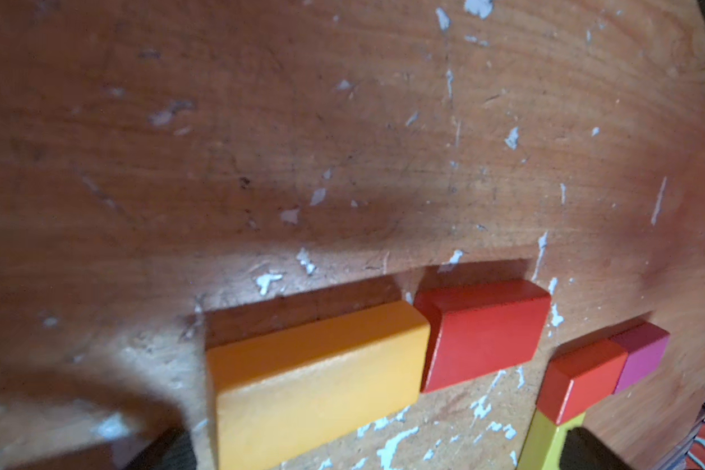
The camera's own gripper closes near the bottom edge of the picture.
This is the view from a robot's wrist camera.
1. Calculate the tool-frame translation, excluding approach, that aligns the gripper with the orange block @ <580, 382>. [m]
0.106 m to the right; 0.064 m down
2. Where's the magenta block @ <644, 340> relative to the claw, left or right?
right
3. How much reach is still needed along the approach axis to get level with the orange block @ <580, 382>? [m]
0.079 m
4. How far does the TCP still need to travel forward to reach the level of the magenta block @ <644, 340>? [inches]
4.8 in
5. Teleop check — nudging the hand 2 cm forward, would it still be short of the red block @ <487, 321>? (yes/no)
yes
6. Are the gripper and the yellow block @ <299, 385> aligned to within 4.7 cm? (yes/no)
yes
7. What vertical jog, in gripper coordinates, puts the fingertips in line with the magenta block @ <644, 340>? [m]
0.077 m down
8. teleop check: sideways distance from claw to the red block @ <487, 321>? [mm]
38 mm to the right
